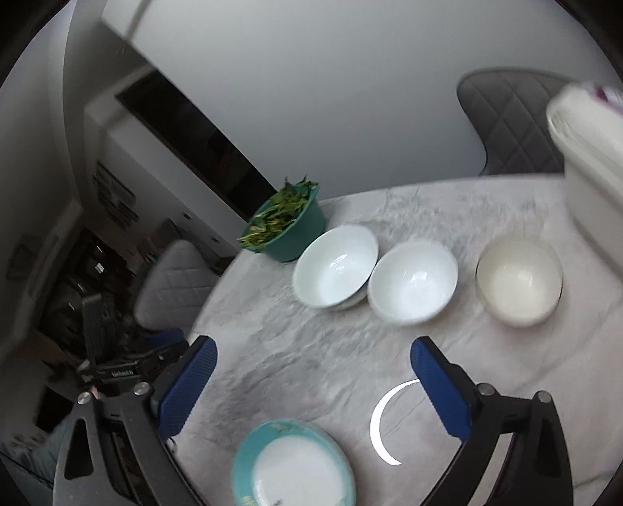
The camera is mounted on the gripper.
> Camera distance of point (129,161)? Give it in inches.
around 60.1 in
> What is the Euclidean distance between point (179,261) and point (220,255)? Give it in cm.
around 145.9 cm
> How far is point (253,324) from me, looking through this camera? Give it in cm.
around 51.6 cm
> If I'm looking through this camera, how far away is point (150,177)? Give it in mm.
around 1637 mm
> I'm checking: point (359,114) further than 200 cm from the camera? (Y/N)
N
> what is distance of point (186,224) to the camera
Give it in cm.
around 213.2 cm
